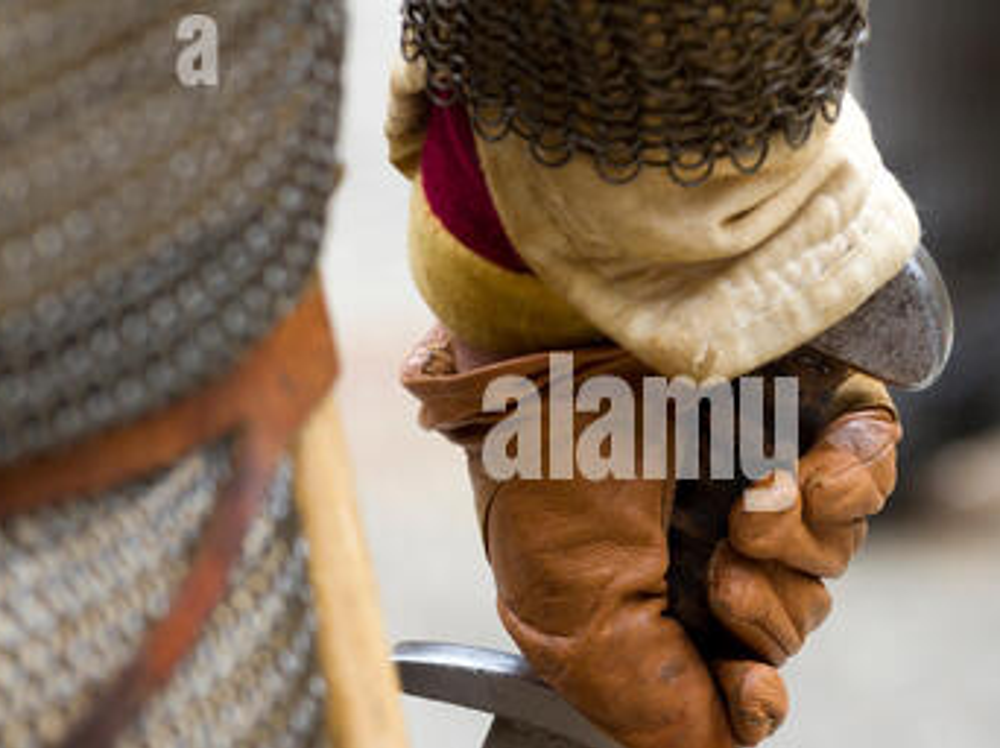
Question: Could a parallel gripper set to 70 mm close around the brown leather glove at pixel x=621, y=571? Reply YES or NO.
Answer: NO

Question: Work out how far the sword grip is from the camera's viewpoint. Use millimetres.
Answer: about 959 mm

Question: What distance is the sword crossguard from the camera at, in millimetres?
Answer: about 1006 mm

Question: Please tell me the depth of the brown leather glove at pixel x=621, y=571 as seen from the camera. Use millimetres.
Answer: about 942 mm

